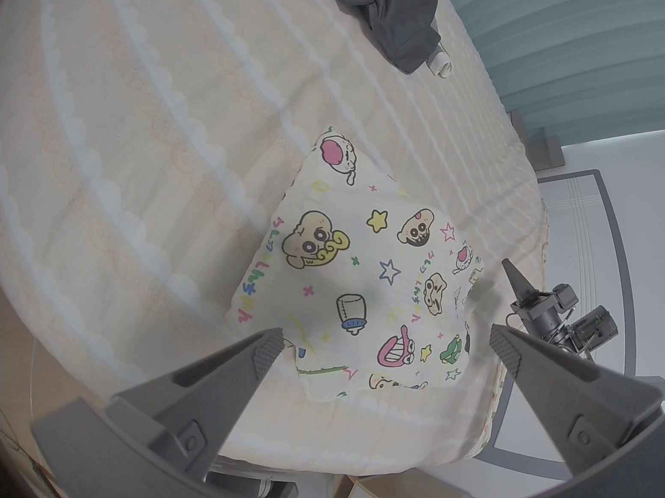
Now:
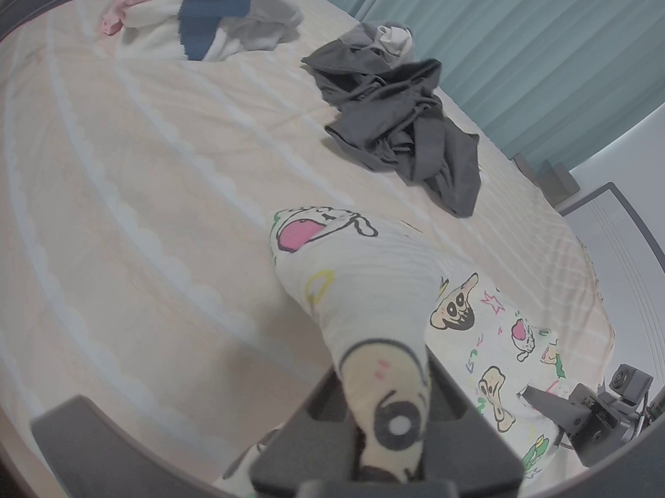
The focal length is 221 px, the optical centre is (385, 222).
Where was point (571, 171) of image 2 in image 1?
[563, 147]
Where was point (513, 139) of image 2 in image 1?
[514, 92]
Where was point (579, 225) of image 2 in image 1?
[551, 195]
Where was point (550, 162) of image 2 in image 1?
[545, 131]
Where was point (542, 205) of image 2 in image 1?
[517, 150]
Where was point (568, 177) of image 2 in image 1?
[558, 151]
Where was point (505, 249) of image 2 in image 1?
[443, 131]
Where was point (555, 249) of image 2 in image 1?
[511, 188]
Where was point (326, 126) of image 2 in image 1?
out of view
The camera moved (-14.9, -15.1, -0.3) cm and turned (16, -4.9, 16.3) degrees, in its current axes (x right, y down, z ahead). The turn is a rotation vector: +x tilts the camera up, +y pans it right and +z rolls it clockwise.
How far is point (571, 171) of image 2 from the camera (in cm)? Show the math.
Match in image 1: (563, 147)
Lens distortion: too large to triangulate
Depth ≈ 132.9 cm
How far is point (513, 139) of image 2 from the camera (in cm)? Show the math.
Match in image 1: (514, 92)
Lens distortion: too large to triangulate
Depth ≈ 131.9 cm
